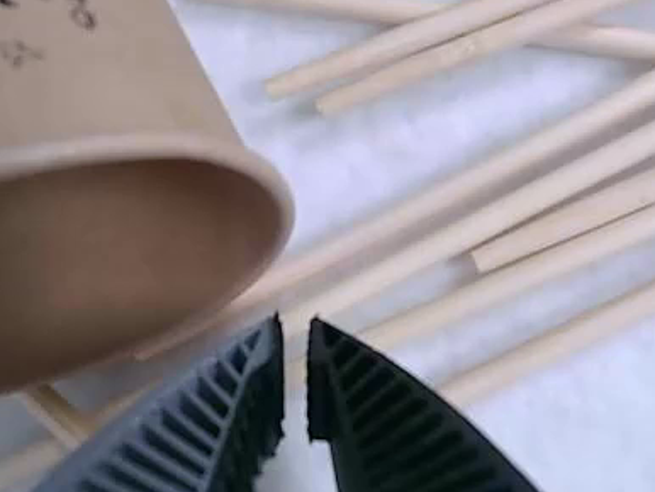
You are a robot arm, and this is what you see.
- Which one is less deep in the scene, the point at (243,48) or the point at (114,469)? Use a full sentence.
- Of the point at (243,48) and the point at (114,469), the lower depth value goes to the point at (114,469).
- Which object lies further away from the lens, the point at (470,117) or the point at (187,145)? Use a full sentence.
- Comparing the point at (187,145) and the point at (470,117), the more distant object is the point at (470,117).
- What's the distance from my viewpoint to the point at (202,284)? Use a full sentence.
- From where the picture was taken, the point at (202,284) is about 13.2 cm away.
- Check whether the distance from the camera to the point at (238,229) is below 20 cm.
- Yes.
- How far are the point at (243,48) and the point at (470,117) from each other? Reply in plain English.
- Straight-line distance, the point at (243,48) to the point at (470,117): 4.7 cm.
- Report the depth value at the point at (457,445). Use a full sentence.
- The distance from the camera to the point at (457,445) is 9.3 cm.
